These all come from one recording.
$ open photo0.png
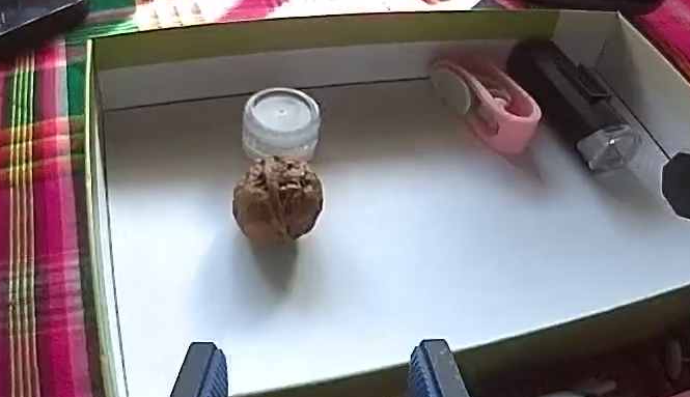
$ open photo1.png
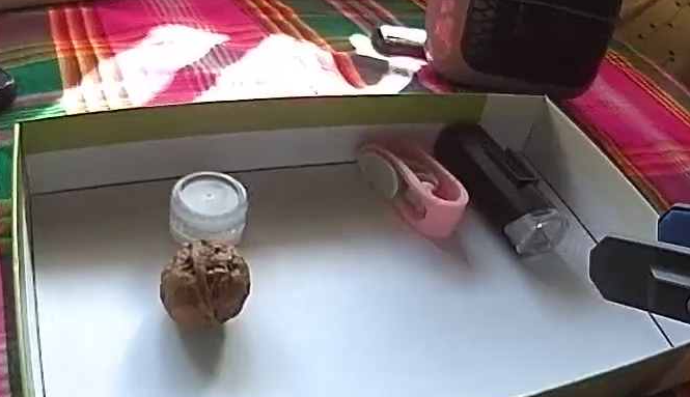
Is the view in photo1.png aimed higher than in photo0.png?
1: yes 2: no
1
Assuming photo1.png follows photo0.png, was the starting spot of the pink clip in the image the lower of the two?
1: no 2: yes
1
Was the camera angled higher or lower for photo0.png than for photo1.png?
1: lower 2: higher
1
